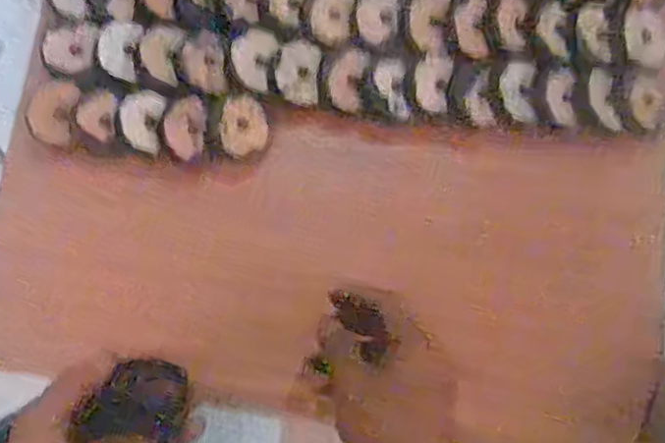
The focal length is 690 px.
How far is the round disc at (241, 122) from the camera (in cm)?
51.1
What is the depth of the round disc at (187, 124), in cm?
50.6
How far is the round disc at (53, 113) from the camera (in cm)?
50.9
